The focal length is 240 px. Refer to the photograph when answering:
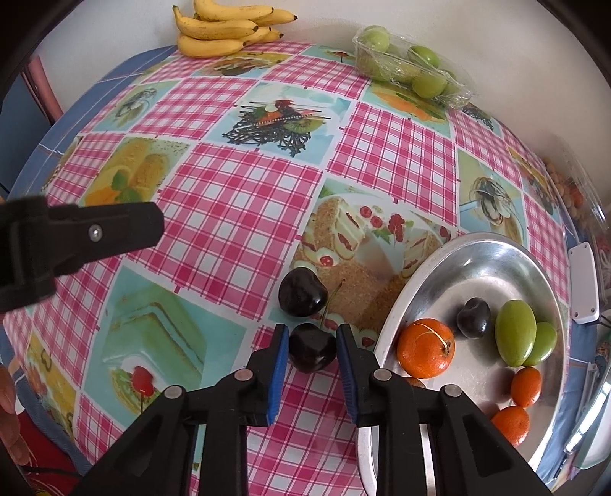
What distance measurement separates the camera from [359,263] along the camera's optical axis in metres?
0.158

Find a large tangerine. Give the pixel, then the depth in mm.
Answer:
(426,347), 114 mm

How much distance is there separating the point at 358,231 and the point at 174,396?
0.149 metres

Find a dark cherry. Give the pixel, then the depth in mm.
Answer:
(312, 347), 121 mm

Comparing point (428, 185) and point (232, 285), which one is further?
point (428, 185)

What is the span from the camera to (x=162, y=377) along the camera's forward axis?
12.1 cm

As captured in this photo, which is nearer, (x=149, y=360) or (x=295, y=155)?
(x=149, y=360)

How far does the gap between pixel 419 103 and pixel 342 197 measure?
8.55 inches

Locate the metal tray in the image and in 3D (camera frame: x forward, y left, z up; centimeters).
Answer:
(492,248), at (14.1, -14.2, 1.6)

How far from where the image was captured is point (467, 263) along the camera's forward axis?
14.9cm

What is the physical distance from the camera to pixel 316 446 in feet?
0.386

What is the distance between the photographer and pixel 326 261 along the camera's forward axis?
0.157 metres

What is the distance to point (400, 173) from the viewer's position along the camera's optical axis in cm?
18.8

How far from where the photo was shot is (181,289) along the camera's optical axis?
0.465ft

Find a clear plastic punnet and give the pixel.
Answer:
[412,70]

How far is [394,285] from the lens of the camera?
0.156 m

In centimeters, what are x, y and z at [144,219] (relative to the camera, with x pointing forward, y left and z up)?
(7.5, 6.6, 2.0)

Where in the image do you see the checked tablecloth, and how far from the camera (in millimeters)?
(244, 198), 166 millimeters

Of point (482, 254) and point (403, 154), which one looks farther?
point (403, 154)

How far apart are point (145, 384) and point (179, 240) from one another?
107 mm

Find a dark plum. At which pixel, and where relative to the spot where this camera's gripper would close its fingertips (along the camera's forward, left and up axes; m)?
(474, 316), offset (0.003, -0.114, 0.003)

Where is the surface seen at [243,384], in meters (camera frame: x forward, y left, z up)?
(0.073, 0.024, -0.041)
